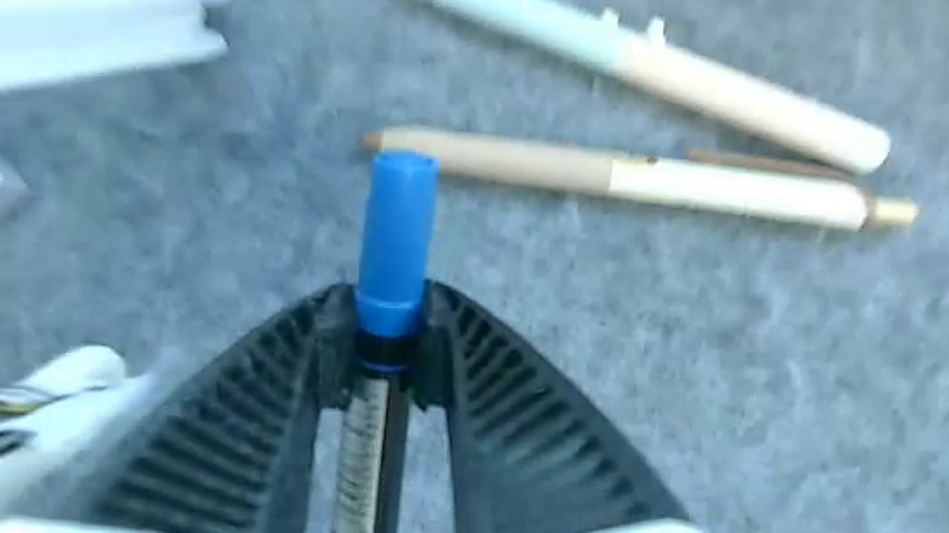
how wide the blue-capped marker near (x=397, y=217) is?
I'd put it at 10 mm.

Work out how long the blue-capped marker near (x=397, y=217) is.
It comes to about 29 mm.

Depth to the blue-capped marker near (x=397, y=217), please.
Roughly 120 mm from the viewpoint.

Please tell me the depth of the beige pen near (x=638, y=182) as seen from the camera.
I'd say 207 mm.

